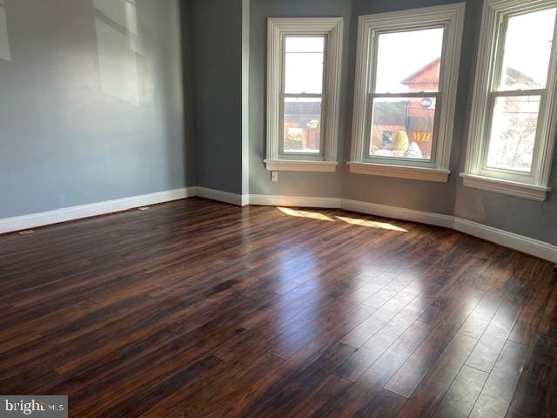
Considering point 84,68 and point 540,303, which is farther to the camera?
point 84,68

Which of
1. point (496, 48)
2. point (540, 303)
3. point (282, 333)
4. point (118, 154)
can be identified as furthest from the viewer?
point (118, 154)

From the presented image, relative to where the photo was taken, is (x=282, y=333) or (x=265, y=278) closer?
(x=282, y=333)

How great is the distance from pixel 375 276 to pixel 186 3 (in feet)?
14.1

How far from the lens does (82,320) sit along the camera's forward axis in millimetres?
2389

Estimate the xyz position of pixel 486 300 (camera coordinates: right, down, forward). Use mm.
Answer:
(1402, 617, 2754)

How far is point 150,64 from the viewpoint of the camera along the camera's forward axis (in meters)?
5.02

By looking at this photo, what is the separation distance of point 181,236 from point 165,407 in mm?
2440

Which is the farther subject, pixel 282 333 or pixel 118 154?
pixel 118 154

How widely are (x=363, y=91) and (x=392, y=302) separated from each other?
2884 millimetres

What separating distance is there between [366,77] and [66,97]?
3267mm

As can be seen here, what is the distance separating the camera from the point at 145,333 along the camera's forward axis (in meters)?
2.26

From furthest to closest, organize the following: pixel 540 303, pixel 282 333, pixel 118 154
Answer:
1. pixel 118 154
2. pixel 540 303
3. pixel 282 333

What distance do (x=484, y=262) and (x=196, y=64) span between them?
4197mm

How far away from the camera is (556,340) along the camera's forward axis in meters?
2.28

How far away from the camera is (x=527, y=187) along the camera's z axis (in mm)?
3631

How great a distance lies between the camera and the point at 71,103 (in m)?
4.28

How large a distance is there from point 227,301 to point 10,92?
9.76ft

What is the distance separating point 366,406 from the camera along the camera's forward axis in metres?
1.73

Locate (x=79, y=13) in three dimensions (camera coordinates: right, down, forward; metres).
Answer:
(-2.05, -2.01, 4.21)

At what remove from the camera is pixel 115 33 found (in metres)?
4.56

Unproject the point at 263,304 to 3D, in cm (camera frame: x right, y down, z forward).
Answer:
(-10, 61, 263)

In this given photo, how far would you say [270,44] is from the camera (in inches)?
194
